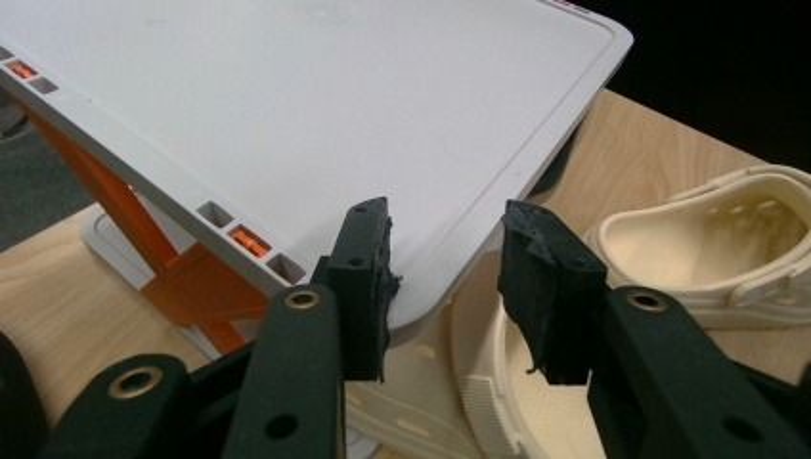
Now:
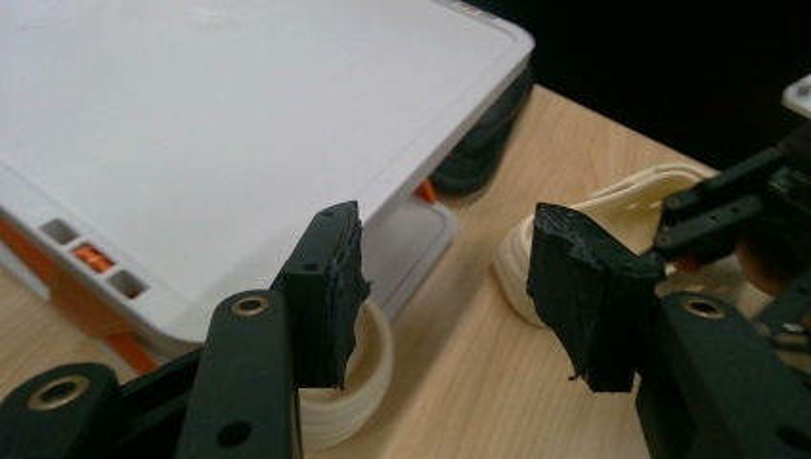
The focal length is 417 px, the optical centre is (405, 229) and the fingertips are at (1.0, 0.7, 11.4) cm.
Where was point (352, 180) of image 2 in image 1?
[470, 176]
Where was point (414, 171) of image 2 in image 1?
[539, 165]
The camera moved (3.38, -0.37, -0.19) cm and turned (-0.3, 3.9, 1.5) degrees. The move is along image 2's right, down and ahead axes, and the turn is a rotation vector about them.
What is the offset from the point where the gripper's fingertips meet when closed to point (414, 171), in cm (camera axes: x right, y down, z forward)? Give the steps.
Match in image 1: (539, 165)
Lens distortion: small
Without the rotation = (539, 165) rotated by (0.3, -3.9, -1.5) degrees = (507, 161)
Parallax in x = 507 − 414 = 93 px
Pixels from centre = 507 − 405 = 102 px
Depth = (focal length × move right − pixels from centre × move ahead) ÷ parallax = (417 × 3.38 − 102 × (-0.19)) ÷ 93 = (1409.46 − (-19.38)) ÷ 93 = 1428.84 ÷ 93 = 15.4 cm
Right of the camera = (x − centre x) × depth ÷ focal length = (414 − 405) × 15.4 ÷ 417 = 0.3 cm
Down from the camera = (y − centre y) × depth ÷ focal length = (171 − 229) × 15.4 ÷ 417 = -2.1 cm
Offset = (right, down, depth) − fingertips = (0.3, -2.1, 15.4) − (1.0, 0.7, 11.4) = (-0.7, -2.8, 4.0) cm
Between the fingers? no
